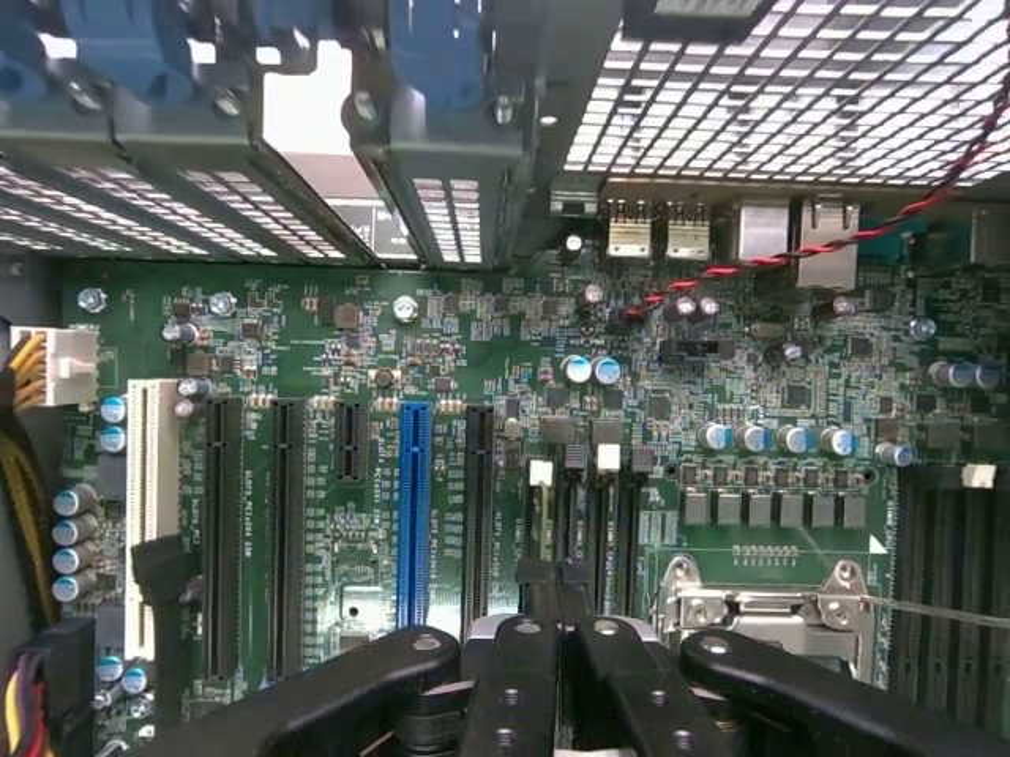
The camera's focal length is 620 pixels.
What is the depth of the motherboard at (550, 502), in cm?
20.4
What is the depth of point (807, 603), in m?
0.204
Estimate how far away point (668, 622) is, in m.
0.203
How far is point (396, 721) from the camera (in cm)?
9.5
